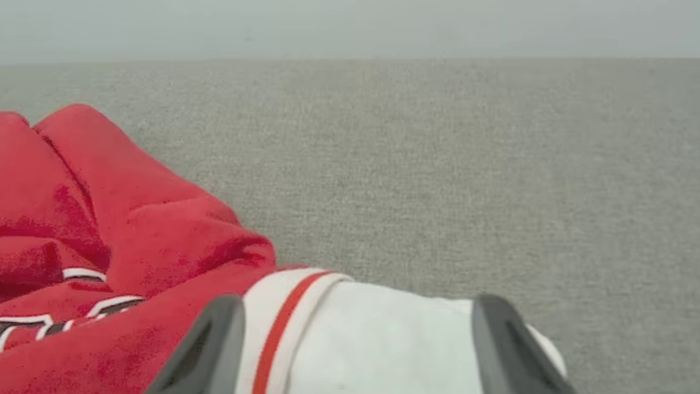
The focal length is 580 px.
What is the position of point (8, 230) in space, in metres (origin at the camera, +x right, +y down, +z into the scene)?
(-0.133, 0.013, 0.223)

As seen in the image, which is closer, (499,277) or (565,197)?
(499,277)

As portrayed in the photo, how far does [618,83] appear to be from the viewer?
357mm

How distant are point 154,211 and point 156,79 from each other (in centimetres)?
21.7

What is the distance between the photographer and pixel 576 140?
0.299 metres

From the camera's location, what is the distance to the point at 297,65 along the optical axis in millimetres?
407

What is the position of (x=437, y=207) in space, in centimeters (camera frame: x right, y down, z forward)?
(3.9, 0.5, 25.8)

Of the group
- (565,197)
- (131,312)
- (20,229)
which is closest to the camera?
(131,312)

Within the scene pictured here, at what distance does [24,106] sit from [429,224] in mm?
270

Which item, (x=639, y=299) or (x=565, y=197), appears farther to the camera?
(x=565, y=197)

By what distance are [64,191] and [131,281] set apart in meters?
0.065

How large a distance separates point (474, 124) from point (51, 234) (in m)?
0.212

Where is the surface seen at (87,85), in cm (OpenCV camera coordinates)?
(-17.2, -7.2, 38.9)

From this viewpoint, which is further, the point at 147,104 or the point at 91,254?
the point at 147,104

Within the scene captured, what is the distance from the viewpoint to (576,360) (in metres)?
0.191

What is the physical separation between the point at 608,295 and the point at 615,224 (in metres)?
0.043

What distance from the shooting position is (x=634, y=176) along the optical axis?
0.896 feet

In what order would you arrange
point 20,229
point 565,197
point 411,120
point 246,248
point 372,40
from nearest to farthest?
1. point 246,248
2. point 20,229
3. point 565,197
4. point 411,120
5. point 372,40

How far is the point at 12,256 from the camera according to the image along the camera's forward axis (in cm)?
20.6

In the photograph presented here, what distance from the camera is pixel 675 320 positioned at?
20.4 cm

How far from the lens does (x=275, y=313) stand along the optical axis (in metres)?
0.152

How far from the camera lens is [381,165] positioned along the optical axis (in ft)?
0.940

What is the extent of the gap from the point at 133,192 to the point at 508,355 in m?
0.172
